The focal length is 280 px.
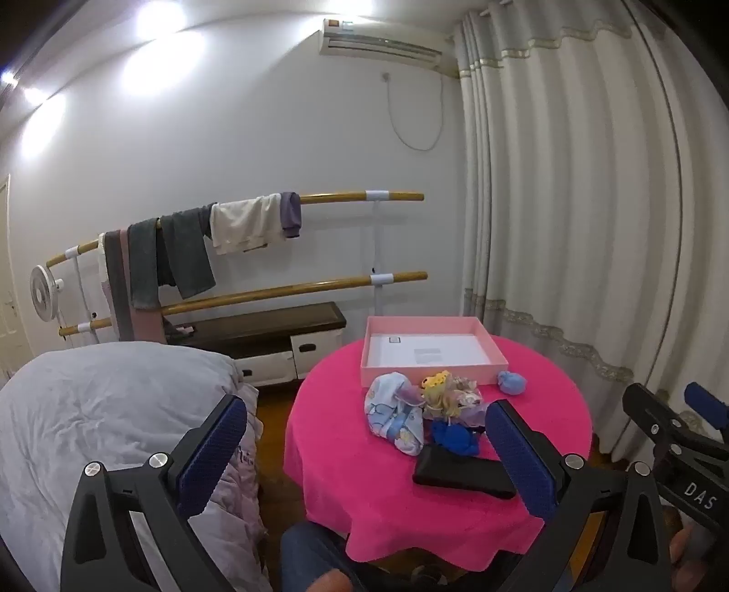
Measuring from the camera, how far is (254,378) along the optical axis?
1747 millimetres

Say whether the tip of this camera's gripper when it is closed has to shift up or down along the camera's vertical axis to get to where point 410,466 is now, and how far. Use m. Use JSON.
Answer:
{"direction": "down", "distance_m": 0.220}

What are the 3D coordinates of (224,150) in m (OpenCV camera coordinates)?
(-0.922, -1.064, 1.426)

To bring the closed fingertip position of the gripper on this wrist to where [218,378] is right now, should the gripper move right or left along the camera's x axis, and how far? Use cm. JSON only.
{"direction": "left", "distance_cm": 41.2}

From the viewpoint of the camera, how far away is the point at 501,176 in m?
1.49

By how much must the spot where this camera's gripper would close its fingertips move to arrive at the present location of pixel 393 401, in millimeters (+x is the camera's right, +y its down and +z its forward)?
(44, 120, 384)

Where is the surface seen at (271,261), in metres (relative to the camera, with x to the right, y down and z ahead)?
(-0.657, -0.377, 1.822)

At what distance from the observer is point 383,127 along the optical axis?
1.67 m

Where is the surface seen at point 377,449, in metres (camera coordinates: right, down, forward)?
(0.015, 0.239, 0.482)

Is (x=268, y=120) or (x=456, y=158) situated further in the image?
(x=456, y=158)

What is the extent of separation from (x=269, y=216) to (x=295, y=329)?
675 mm

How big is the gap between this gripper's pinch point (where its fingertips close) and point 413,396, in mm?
400

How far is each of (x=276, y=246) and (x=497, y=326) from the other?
1594mm

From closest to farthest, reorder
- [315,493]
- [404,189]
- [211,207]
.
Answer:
[315,493]
[211,207]
[404,189]

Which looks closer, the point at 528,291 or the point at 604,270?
the point at 604,270

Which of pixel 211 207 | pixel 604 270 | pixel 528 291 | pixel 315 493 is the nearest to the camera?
pixel 315 493

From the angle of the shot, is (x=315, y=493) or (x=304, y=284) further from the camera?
(x=304, y=284)

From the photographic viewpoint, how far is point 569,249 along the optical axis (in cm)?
120.9

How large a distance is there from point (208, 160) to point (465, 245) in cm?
190.3

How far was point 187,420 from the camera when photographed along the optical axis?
1.754 feet

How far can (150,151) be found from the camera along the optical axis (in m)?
1.23

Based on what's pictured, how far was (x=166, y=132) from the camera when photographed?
122.8 cm

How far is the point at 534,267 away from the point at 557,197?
1.478ft

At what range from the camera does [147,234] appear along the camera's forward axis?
4.027ft

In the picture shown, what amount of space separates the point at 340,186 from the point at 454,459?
1.77 meters

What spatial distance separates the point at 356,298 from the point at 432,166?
115.4cm

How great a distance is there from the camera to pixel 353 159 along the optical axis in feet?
5.62
